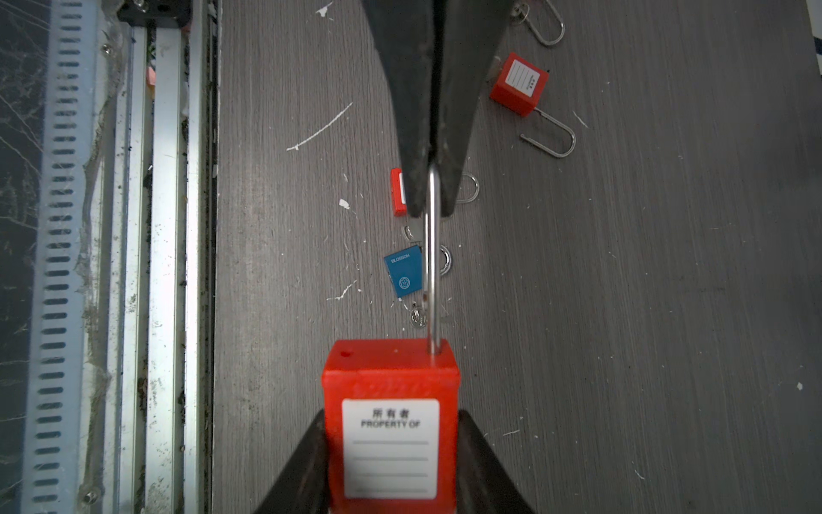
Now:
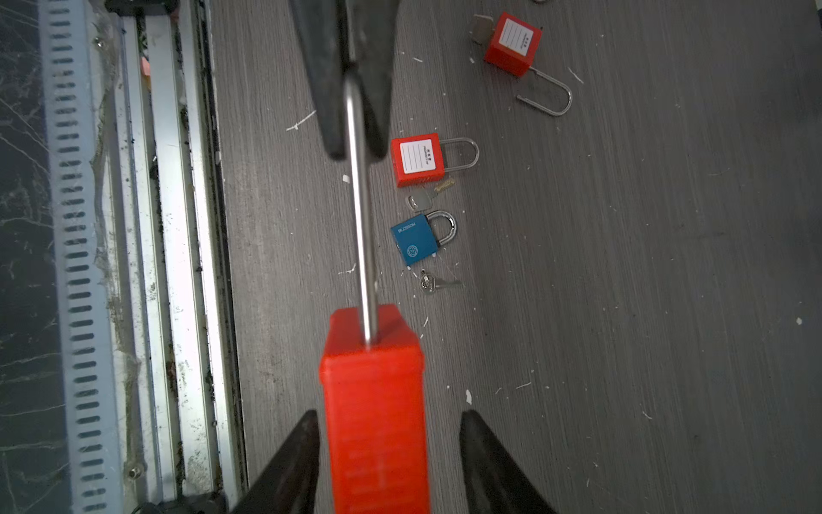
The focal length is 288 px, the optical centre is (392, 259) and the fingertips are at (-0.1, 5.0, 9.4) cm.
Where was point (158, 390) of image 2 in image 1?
[126, 408]
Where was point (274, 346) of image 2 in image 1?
[253, 370]
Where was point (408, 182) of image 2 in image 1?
[405, 212]
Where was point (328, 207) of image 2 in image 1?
[322, 230]
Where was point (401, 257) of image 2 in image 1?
[393, 288]
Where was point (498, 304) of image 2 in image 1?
[489, 344]
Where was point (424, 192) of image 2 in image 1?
[421, 223]
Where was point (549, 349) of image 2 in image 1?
[540, 396]
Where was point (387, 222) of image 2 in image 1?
[381, 251]
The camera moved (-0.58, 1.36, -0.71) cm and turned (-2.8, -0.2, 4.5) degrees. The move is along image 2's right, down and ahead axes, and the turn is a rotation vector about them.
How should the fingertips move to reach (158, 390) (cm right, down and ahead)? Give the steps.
Match in image 1: (126, 408)
Lens distortion: small
Without the rotation = (126, 408) rotated by (2.8, 0.2, -4.5) degrees = (146, 410)
Shift in y = 410 - 390 = 20 px
Pixels from centre = 410 - 259 = 151 px
Depth = (focal length * move down - pixels from centre * move ahead) / shift = (288 * 1.36 - 151 * (-0.71)) / 20 = (391.68 - (-107.21)) / 20 = 498.89 / 20 = 24.9 cm
Right of the camera: about -20.2 cm
Down from the camera: about 10.6 cm
Offset = (right, down, depth) - fingertips = (-20.2, 10.6, 24.9) - (-0.1, 5.0, 9.4) = (-20.1, 5.6, 15.5) cm
Between the fingers? no
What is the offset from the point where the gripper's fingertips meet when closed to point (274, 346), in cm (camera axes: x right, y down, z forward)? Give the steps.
Match in image 1: (253, 370)
Lens distortion: small
Without the rotation = (253, 370) rotated by (2.8, 0.2, -4.5) degrees = (265, 364)
Shift in y = 364 - 346 = 18 px
Pixels from centre = 364 - 259 = 105 px
Depth = (focal length * move down - pixels from centre * move ahead) / shift = (288 * 1.36 - 105 * (-0.71)) / 18 = (391.68 - (-74.55)) / 18 = 466.23 / 18 = 25.9 cm
Right of the camera: about -10.6 cm
Down from the camera: about 7.3 cm
Offset = (right, down, depth) - fingertips = (-10.6, 7.3, 25.9) - (-0.1, 5.0, 9.4) = (-10.5, 2.3, 16.5) cm
Between the fingers? no
